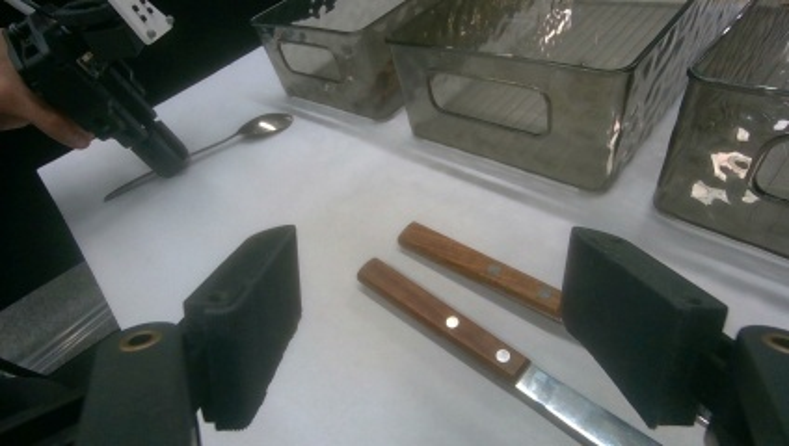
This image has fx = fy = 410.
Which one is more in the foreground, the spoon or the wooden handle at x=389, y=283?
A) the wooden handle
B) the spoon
A
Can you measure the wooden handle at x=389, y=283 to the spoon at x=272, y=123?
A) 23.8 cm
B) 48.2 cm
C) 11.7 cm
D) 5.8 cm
A
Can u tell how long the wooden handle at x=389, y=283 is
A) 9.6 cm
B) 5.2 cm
A
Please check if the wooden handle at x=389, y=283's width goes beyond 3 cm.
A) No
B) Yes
A
